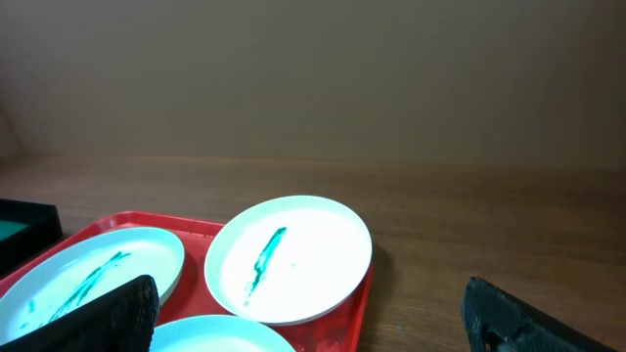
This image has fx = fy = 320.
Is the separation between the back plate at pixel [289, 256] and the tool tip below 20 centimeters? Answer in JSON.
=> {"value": false}
